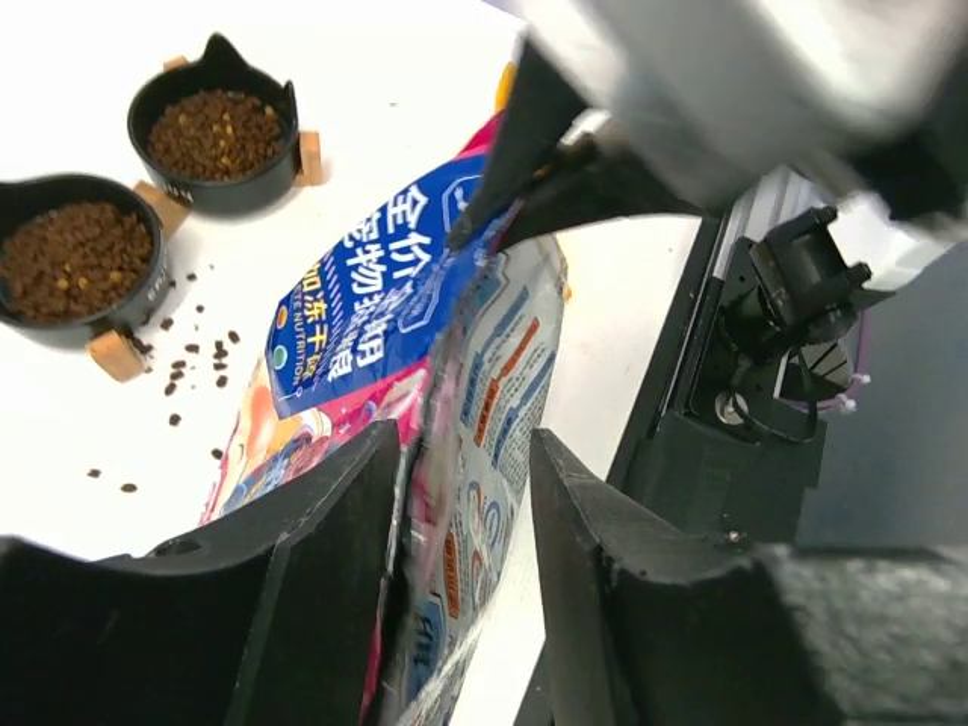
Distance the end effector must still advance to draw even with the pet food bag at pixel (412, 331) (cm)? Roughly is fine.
6 cm
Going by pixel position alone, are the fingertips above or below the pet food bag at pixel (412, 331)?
below
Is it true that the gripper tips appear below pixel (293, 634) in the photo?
no
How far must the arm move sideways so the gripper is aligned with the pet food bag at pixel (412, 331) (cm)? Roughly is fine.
2 cm to the left
